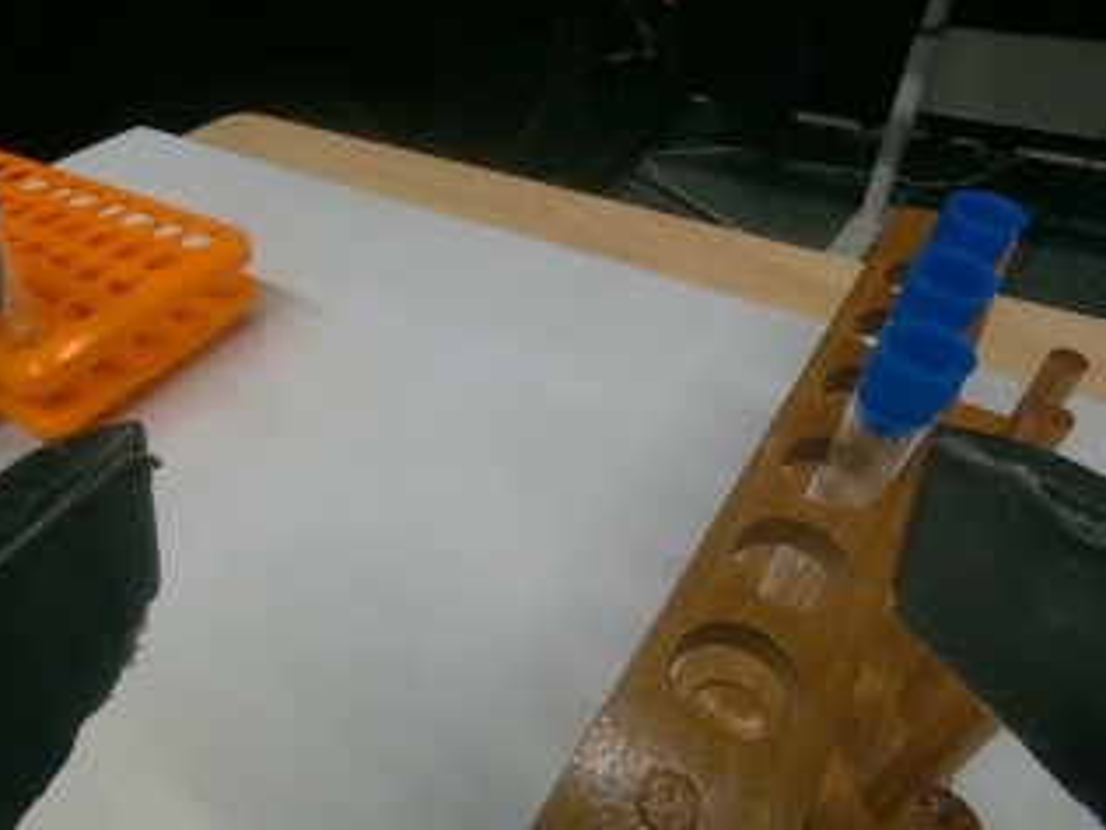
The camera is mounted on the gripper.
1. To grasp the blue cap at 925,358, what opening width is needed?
A gripper closing on the blue cap at 925,358 needs an opening of about 0.015 m.
